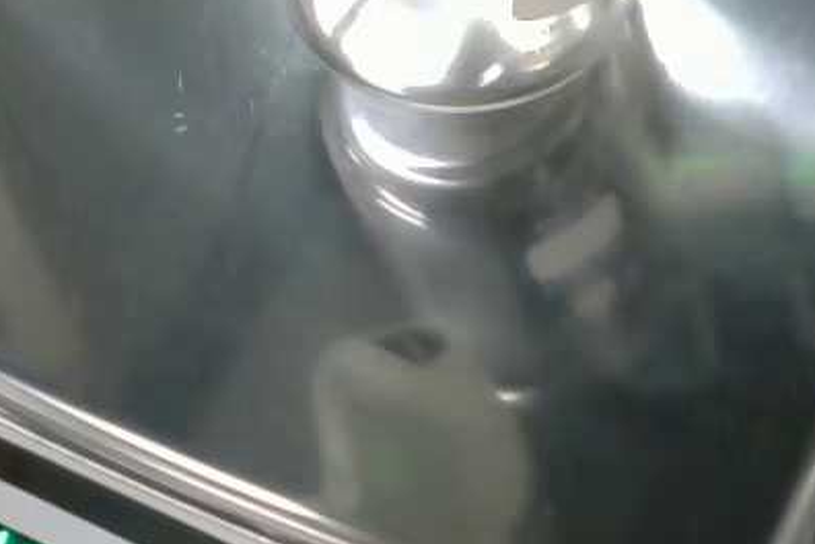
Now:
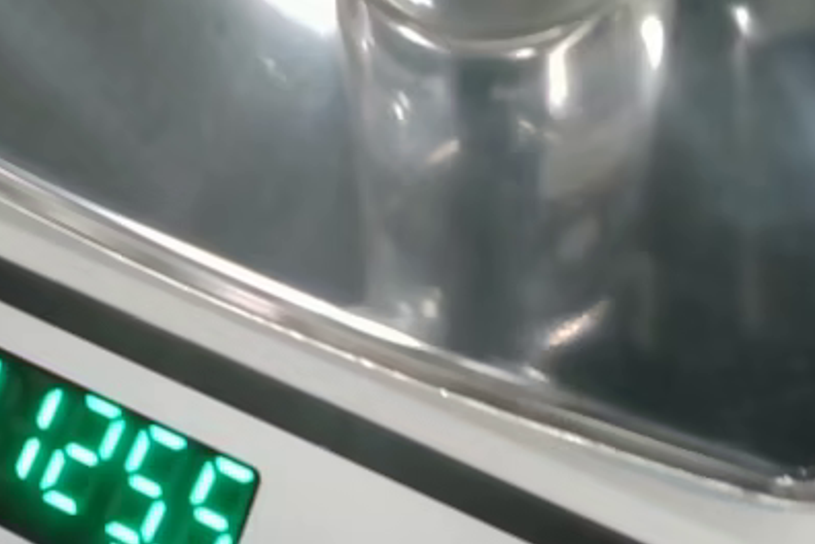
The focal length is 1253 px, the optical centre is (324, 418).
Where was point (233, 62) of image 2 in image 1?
[156, 227]
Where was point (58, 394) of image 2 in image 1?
[4, 535]
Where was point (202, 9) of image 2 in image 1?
[127, 174]
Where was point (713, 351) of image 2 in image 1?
[605, 517]
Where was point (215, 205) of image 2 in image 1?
[136, 372]
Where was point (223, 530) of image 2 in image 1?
out of view
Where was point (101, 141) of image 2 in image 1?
[30, 309]
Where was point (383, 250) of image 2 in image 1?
[295, 416]
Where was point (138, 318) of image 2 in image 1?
[75, 469]
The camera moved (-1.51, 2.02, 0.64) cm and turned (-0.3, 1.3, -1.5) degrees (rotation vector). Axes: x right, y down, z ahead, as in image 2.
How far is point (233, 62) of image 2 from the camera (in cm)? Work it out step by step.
Match in image 1: (156, 227)
Lens distortion: small
Corrected for the turn = (156, 227) rotated by (0.3, -1.3, 1.5) degrees = (132, 215)
Parallax in y = 215 − 62 = 153 px
Pixels from centre = 215 − 418 = -203 px
Depth = (focal length × move down − pixels from centre × move ahead) ÷ parallax = (1253 × 2.02 − (-203) × 0.64) ÷ 153 = (2531.06 − (-129.92)) ÷ 153 = 2660.98 ÷ 153 = 17.4 cm
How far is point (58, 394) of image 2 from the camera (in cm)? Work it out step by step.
Match in image 1: (4, 535)
Lens distortion: small
Corrected for the turn = (4, 535) rotated by (0.3, -1.3, 1.5) degrees = (-29, 520)
Parallax in y = 520 − 394 = 126 px
Pixels from centre = 520 − 418 = 102 px
Depth = (focal length × move down − pixels from centre × move ahead) ÷ parallax = (1253 × 2.02 − 102 × 0.64) ÷ 126 = (2531.06 − 65.28) ÷ 126 = 2465.78 ÷ 126 = 19.6 cm
